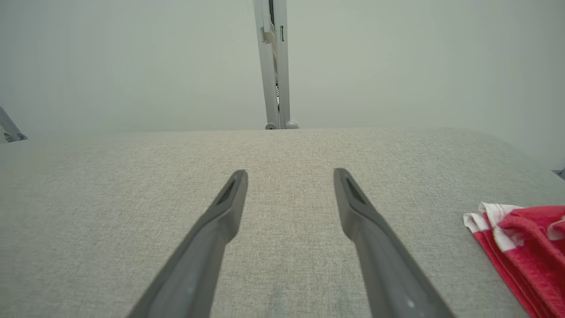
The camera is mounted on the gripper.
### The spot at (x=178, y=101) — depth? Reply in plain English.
The camera is 66.3 cm from the spot at (x=178, y=101).

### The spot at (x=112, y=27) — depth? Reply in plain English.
The camera is 55.7 cm from the spot at (x=112, y=27).

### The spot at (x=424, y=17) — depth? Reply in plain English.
The camera is 50.2 cm from the spot at (x=424, y=17).

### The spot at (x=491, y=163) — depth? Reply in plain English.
The camera is 28.3 cm from the spot at (x=491, y=163).

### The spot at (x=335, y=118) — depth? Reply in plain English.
The camera is 66.6 cm from the spot at (x=335, y=118).

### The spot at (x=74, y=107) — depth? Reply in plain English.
The camera is 69.4 cm from the spot at (x=74, y=107).

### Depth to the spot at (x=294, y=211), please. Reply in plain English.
It's roughly 22.0 cm from the lens.

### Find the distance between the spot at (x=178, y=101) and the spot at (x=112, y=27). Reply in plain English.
Looks like 24.5 cm.

